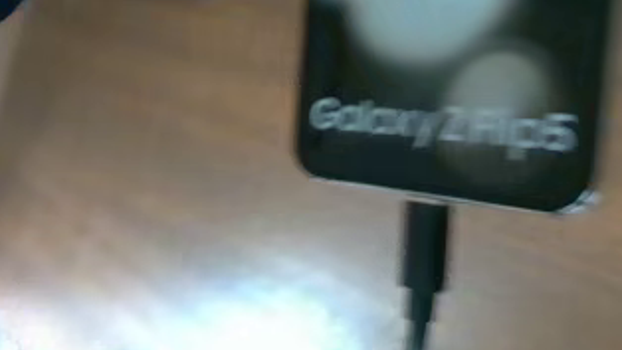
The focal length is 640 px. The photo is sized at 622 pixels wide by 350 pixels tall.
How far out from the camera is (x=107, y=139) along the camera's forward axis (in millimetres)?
666

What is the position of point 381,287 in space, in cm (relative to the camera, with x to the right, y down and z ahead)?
(4.7, 7.4, 41.6)

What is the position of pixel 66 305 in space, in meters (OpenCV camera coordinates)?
(-0.229, 0.126, 0.665)

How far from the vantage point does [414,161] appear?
5.09 inches

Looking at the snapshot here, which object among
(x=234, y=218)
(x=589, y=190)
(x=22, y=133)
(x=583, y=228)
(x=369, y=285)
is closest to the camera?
(x=589, y=190)

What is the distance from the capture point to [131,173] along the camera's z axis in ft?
2.066

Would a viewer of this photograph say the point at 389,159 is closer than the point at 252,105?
Yes

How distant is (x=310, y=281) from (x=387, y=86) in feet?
1.112

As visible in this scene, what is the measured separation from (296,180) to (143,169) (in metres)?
0.191

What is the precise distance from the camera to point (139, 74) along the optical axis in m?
0.649

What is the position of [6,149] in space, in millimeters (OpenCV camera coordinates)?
(-338, -29, 805)

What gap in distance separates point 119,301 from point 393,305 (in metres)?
0.297

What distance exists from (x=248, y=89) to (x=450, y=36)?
423 millimetres

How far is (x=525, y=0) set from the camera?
0.373 ft

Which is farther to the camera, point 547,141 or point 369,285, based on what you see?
point 369,285

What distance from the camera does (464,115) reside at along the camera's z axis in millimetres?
122

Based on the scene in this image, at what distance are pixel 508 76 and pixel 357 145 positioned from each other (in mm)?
37

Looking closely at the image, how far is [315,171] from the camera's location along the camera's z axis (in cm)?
14.6

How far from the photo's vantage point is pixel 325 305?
0.445 metres

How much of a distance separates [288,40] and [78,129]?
0.292 meters

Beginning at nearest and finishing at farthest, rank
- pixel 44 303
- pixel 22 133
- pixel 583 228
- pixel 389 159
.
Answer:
pixel 389 159
pixel 583 228
pixel 44 303
pixel 22 133

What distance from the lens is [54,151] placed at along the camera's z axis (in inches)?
28.83

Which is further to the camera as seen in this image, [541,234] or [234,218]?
[234,218]
